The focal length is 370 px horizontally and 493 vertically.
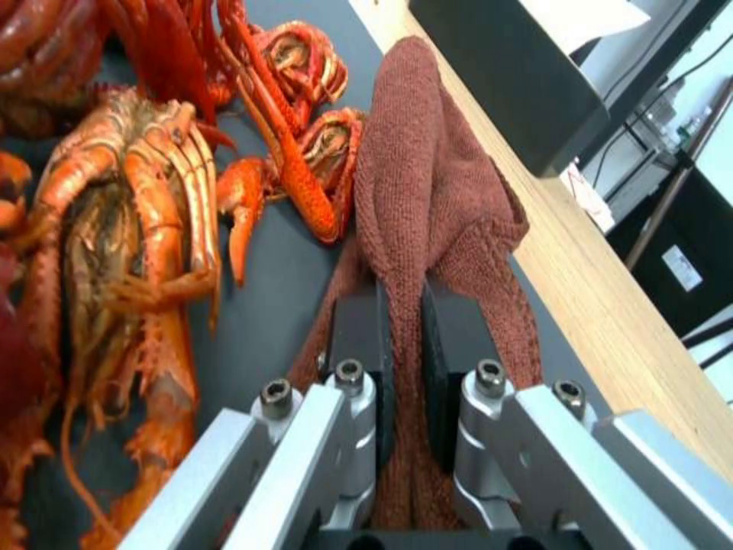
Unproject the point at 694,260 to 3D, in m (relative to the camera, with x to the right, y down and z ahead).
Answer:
(1.754, -0.064, 1.977)

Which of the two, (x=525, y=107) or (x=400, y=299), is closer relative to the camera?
(x=400, y=299)

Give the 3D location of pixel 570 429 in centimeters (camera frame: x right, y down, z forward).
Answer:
(3.7, 2.1, 6.8)

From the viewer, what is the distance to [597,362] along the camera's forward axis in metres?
0.24

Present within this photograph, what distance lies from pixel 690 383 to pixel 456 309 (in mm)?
353

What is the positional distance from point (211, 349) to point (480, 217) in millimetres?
105

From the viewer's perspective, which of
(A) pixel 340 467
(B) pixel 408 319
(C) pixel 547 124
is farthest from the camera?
(C) pixel 547 124

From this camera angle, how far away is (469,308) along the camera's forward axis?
0.357 feet

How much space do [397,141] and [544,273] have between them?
0.17 m

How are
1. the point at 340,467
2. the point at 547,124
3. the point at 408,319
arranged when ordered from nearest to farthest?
the point at 340,467
the point at 408,319
the point at 547,124

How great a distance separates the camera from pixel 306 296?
14.8cm

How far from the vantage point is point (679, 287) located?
2.05 m

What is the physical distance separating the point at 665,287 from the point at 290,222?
8.542 ft

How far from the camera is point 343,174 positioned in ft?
0.52

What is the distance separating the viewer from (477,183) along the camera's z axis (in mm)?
156

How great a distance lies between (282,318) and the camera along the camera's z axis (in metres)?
0.14

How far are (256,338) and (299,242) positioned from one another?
41 millimetres

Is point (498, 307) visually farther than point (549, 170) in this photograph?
No

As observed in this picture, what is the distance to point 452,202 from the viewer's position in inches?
5.74

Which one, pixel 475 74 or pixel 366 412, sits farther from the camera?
pixel 475 74

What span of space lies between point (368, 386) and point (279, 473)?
29 mm

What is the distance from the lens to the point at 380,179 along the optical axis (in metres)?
0.13

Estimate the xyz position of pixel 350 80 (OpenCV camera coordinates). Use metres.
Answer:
(-0.010, -0.097, 0.245)
